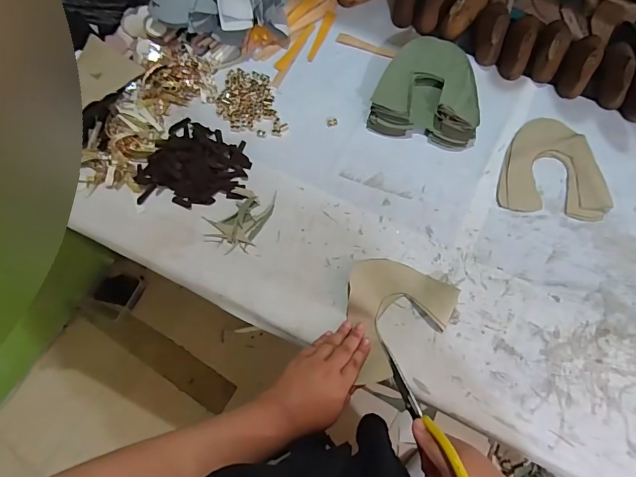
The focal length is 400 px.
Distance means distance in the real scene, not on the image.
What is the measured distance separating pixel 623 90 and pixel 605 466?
55.1 centimetres

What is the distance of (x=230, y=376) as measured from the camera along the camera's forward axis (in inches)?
51.47

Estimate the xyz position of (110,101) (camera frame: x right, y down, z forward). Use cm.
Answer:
(-34.8, -23.1, 68.6)

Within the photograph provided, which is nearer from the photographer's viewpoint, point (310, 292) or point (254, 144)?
point (310, 292)

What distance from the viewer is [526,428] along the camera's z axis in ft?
1.674

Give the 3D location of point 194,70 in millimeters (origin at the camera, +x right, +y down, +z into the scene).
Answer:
(-218, -299, 718)

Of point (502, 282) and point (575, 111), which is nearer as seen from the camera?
point (502, 282)

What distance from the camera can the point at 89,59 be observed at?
718 mm

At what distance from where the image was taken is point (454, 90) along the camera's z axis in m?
0.635

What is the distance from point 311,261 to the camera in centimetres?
59.9

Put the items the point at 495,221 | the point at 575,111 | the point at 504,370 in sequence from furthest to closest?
the point at 575,111 → the point at 495,221 → the point at 504,370

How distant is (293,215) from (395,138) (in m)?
0.213

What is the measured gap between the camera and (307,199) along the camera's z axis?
0.630 meters

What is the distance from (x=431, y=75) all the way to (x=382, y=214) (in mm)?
254

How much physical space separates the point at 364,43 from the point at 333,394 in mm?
600

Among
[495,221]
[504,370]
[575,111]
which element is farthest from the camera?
[575,111]

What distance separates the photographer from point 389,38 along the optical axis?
28.75 inches

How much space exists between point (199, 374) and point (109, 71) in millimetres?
931

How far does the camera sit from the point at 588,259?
1.893 feet

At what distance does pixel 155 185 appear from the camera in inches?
25.62

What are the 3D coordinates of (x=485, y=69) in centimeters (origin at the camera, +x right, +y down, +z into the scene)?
(29.6, -29.9, 69.2)

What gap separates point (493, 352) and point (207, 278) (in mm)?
415

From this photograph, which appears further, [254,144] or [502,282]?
[254,144]
